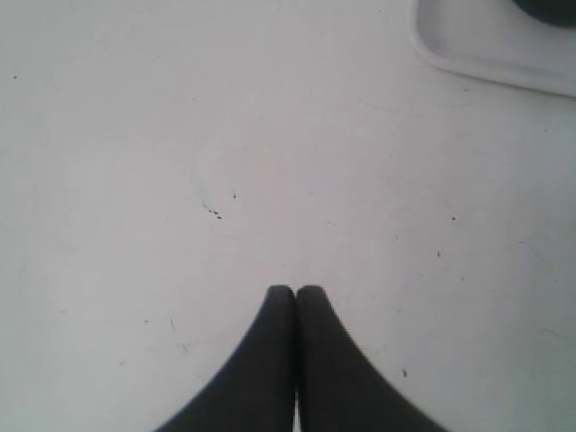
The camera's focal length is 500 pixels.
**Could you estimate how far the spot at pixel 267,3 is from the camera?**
33.1 centimetres from the camera.

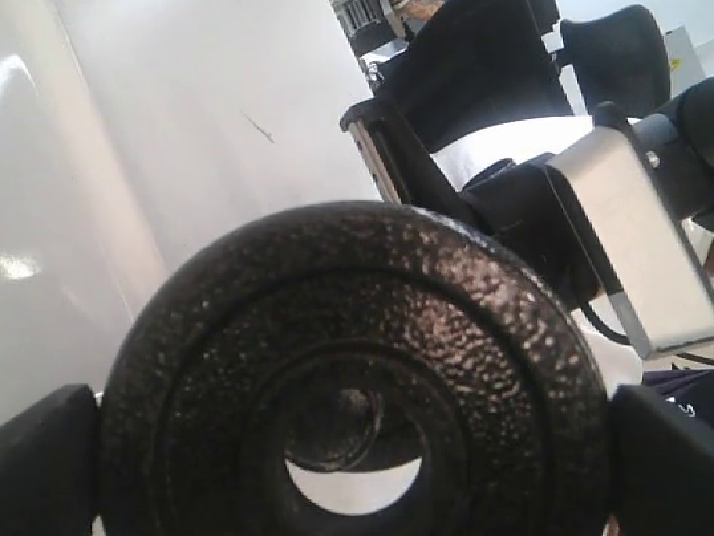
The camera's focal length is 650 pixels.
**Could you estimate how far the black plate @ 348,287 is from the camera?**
11.4 centimetres from the camera.

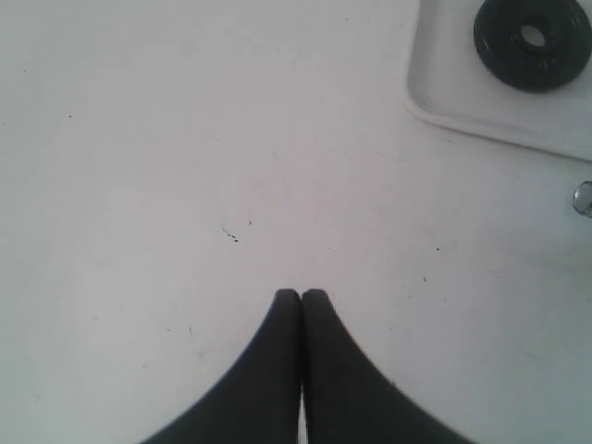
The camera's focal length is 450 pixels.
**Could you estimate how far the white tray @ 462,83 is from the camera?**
37.0 centimetres from the camera.

